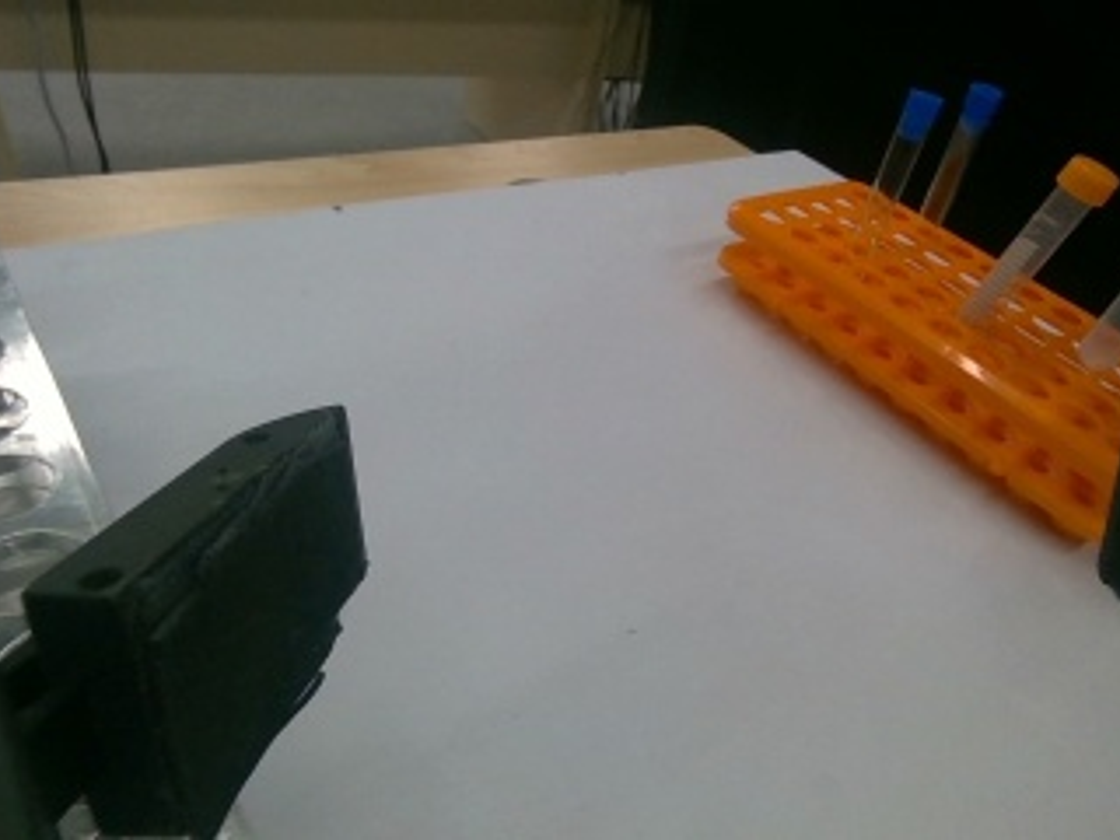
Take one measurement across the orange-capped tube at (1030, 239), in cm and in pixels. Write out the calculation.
Real size: about 8.4 cm
Opposite edges: (959, 315), (1101, 166)
Size in pixels = sqrt((1101 - 959)^2 + (315 - 166)^2) = 206 px
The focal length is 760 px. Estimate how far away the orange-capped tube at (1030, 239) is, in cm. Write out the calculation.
Depth = focal length * real size / size in pixels = 760 * 8.4 / 206 = 31.0 cm
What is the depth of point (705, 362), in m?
0.371
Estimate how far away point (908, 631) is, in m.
0.272
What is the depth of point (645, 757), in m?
0.214
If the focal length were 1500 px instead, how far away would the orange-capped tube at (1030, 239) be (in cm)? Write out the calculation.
Depth = focal length * real size / size in pixels = 1500 * 8.4 / 206 = 61.2 cm
